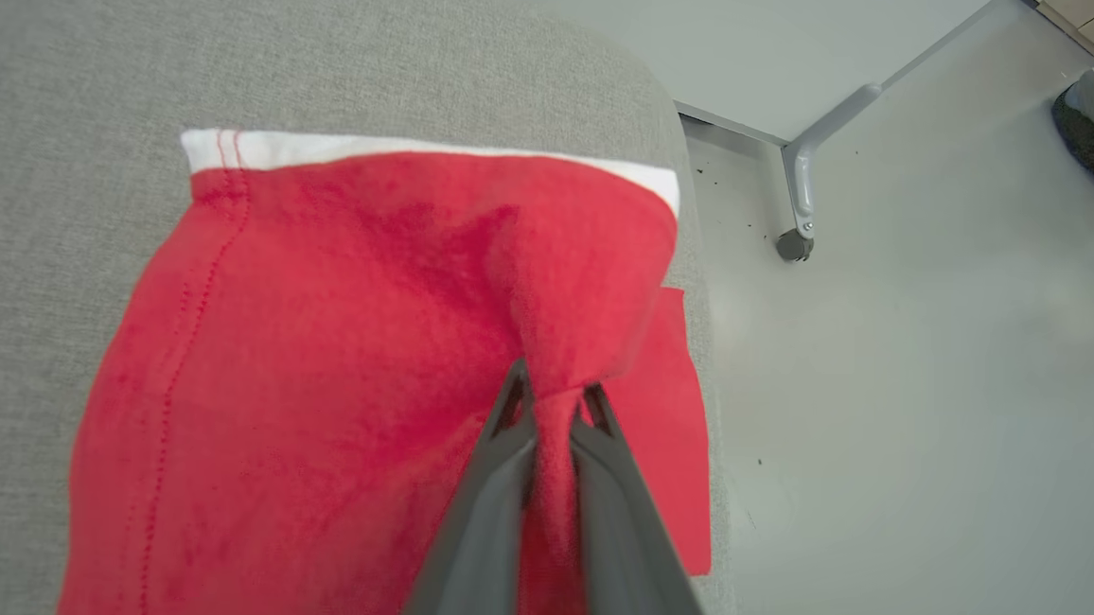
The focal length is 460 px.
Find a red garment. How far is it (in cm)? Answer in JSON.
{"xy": [358, 278], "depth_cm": 16.5}
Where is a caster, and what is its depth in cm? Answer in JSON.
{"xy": [795, 245], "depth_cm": 85.2}
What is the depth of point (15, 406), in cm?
14.1
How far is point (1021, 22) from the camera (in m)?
2.160
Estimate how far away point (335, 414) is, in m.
0.154
